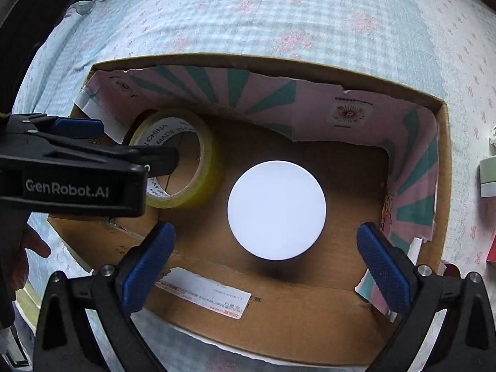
If the yellow tape roll started tipping sideways toward the white lid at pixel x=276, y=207, which side of the yellow tape roll, left or right as the camera sees it, would need a brace? right
Which side of the white lid, right or left in the camera view, faces away from the yellow tape roll? right
